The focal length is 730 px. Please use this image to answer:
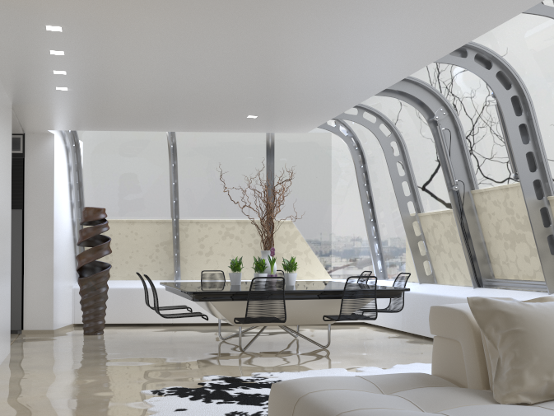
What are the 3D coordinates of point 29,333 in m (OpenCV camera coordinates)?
(-3.57, 1.81, 10.72)

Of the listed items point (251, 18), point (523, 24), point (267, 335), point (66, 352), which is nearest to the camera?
point (251, 18)

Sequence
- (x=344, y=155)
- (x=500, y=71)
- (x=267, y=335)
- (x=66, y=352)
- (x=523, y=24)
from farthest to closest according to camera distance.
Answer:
(x=344, y=155) → (x=267, y=335) → (x=66, y=352) → (x=500, y=71) → (x=523, y=24)

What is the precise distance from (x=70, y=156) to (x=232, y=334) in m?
3.88

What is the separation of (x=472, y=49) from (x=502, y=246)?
244 cm

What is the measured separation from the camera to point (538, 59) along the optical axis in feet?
22.7

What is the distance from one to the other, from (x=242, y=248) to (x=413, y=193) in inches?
126

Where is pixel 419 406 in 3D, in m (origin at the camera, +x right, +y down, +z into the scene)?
(0.62, 0.86, 3.10)

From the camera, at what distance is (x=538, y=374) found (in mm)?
3085

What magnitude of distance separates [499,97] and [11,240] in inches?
282

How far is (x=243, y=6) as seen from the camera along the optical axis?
5.32 metres

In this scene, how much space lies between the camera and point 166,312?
11.7 m

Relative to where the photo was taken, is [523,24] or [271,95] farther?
[271,95]

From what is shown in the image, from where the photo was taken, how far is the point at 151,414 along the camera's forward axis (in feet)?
16.8

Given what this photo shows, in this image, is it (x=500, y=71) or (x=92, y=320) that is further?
(x=92, y=320)

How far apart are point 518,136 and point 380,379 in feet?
14.7

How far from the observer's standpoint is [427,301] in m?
9.52

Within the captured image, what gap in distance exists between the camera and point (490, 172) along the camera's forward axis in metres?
8.43

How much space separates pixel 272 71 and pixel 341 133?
4.36 metres

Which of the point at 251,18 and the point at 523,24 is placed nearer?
the point at 251,18

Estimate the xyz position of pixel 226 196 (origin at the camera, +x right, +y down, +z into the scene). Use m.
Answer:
(-0.81, -0.18, 12.03)

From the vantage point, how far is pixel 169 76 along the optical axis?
24.2 ft

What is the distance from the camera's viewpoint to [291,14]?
548 centimetres
